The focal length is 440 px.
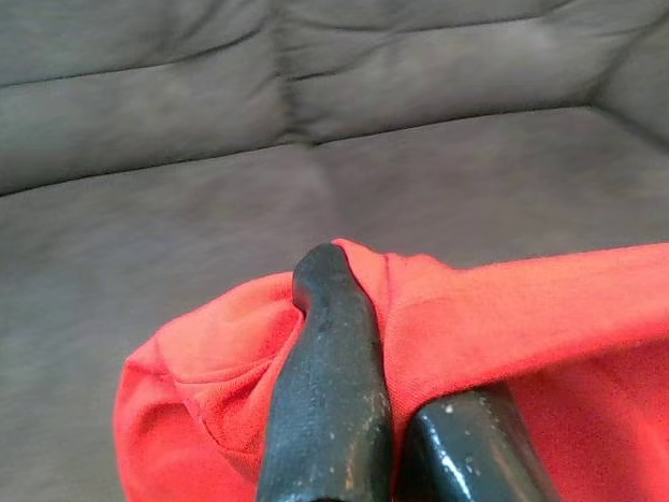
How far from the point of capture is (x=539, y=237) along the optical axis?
460mm

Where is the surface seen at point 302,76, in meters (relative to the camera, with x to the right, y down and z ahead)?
(-0.045, -0.242, 0.608)

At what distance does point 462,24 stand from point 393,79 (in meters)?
0.119

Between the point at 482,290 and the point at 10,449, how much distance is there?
1.329 ft

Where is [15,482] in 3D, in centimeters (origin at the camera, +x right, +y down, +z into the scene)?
(-23.2, 16.8, 31.9)

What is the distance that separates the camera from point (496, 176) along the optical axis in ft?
1.754

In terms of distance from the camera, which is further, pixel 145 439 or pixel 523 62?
pixel 523 62

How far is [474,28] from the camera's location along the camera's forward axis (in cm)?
60.2

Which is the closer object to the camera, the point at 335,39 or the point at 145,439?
the point at 145,439

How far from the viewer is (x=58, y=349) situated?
383 millimetres

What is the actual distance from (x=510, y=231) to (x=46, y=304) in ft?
1.553

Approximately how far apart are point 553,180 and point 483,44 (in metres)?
0.228

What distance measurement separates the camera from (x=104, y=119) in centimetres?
55.0

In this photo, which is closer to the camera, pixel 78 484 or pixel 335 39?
pixel 78 484

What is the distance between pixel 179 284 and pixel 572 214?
1.400 ft

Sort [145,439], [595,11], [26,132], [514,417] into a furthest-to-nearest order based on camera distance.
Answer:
[595,11] → [26,132] → [145,439] → [514,417]

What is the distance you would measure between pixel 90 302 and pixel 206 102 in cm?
30.0

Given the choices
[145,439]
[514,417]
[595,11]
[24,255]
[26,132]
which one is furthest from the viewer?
[595,11]

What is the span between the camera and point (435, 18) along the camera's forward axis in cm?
58.9

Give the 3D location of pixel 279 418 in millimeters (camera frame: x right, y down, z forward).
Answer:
(-7, 21, 55)

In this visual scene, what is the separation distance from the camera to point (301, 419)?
0.177 ft

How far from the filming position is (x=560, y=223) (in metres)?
0.473

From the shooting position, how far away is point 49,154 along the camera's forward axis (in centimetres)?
55.4
